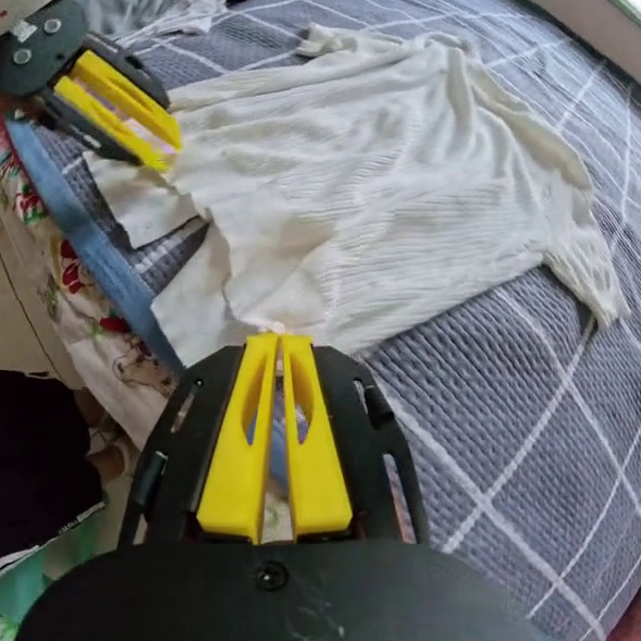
**Question:** How far from the camera would you say point (198, 309) is, in centimeters? Format: JSON
**Answer:** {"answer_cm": 23.0}

**Question:** How far from the camera would you say point (481, 156) is, in centimeters? Format: JSON
**Answer:** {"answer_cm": 34.6}

**Question:** How far from the camera would you say point (295, 145) is, in centimeters? Format: JSON
**Answer:** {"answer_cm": 29.4}

